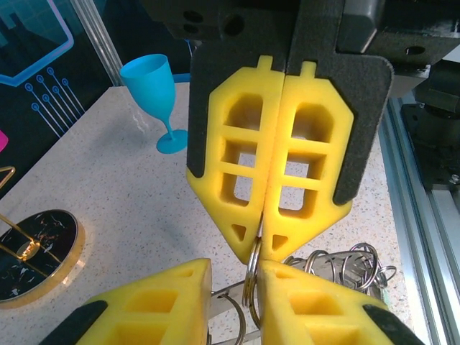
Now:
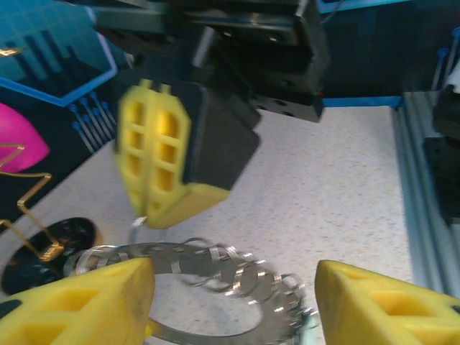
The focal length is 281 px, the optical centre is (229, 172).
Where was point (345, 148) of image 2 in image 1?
hidden
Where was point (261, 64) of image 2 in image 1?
moved
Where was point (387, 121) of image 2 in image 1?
hidden
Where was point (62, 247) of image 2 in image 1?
[39, 244]
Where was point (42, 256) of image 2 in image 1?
[18, 256]
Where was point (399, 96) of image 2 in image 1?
hidden
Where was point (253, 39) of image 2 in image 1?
moved
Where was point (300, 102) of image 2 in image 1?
moved
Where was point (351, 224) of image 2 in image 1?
hidden
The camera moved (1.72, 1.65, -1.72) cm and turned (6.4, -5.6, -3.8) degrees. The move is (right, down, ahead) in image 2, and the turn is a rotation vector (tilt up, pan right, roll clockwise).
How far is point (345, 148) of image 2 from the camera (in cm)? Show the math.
Same point in image 1: hidden, so can't triangulate
Depth by eye ≈ 54.0 cm
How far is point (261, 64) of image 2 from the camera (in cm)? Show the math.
Same point in image 1: it moved, so can't triangulate
Depth by eye ≈ 11.4 cm
